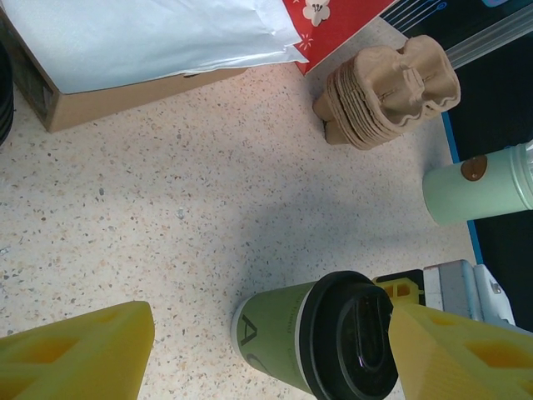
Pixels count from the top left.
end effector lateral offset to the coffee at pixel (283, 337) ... 0.9 centimeters right
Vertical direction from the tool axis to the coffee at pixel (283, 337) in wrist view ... down
